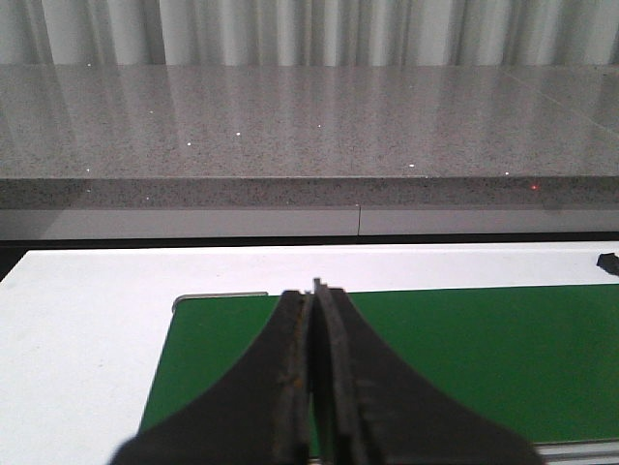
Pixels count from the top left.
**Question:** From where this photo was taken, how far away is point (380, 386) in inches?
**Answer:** Point (380, 386) sits about 2.9 in away.

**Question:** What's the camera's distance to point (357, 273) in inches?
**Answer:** About 21.6 in from the camera.

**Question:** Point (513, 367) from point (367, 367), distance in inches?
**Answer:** roughly 11.9 in

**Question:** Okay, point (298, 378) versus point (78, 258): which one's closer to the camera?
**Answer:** Point (298, 378), by the look of it.

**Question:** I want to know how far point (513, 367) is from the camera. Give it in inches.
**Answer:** Maybe 13.3 in.

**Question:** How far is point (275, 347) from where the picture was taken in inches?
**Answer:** 3.5 in from the camera.

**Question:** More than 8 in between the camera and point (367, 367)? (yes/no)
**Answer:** No.

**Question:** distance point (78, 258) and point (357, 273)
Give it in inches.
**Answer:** It comes to 13.3 in.

